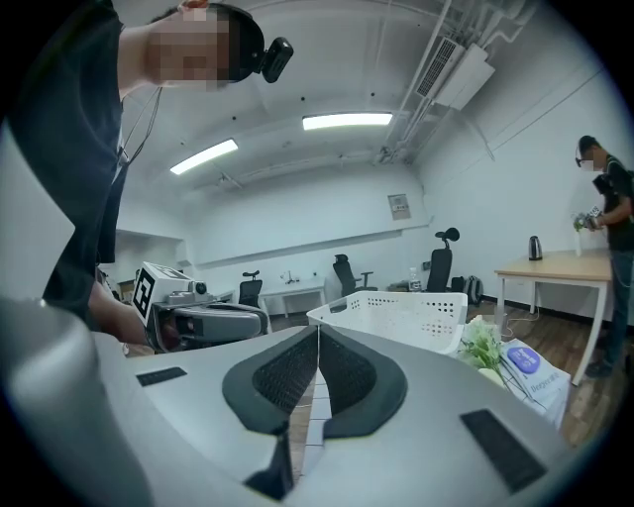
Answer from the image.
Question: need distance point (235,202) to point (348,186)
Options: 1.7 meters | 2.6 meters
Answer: 2.6 meters

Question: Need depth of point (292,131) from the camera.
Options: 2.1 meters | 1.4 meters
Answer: 2.1 meters

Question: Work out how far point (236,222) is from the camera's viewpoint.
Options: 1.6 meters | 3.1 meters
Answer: 3.1 meters

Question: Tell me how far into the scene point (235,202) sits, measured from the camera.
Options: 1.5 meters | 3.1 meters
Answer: 3.1 meters

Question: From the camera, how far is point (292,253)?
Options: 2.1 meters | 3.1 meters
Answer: 3.1 meters

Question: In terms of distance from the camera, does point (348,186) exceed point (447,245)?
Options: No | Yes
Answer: Yes

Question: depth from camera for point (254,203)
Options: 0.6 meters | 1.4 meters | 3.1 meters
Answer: 3.1 meters

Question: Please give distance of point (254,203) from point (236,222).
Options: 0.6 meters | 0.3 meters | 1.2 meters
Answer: 0.6 meters

